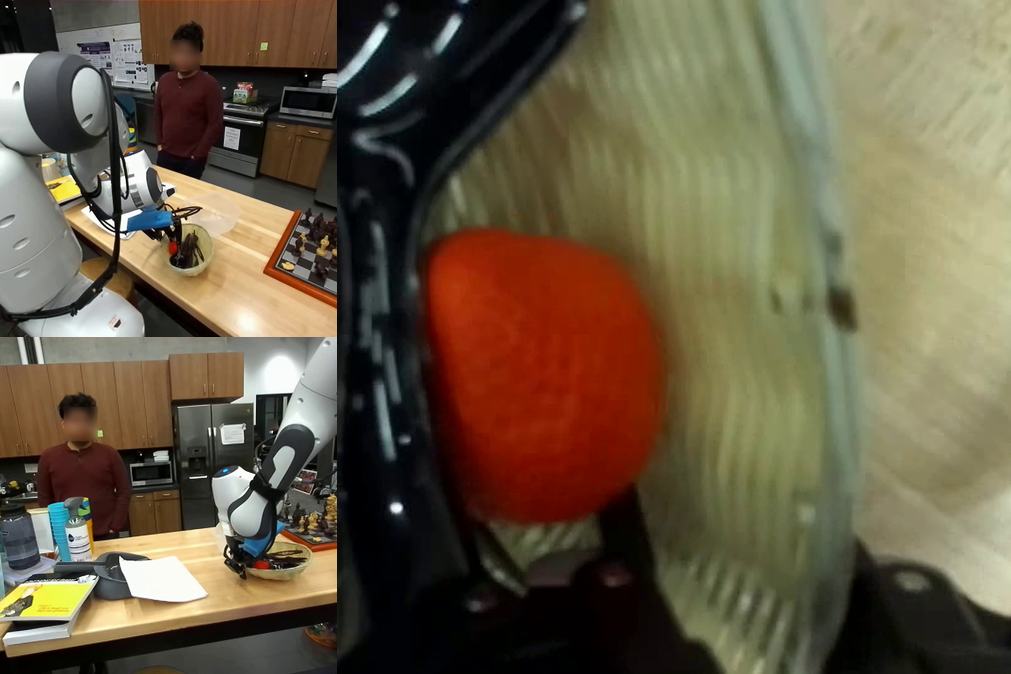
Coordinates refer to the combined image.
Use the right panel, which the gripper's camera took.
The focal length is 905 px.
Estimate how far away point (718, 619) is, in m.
0.160
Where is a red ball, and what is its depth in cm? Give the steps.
Location: (546, 374)
Endpoints: (534, 235), (565, 522)
Span in pixels = sqrt((565 - 534)**2 + (522 - 235)**2) = 289 px
Real span ~ 4.6 cm
Depth = focal length * real span / span in pixels = 905 * 4.6 / 289 = 14.4 cm
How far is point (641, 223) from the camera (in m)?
0.157
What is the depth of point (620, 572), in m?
0.125
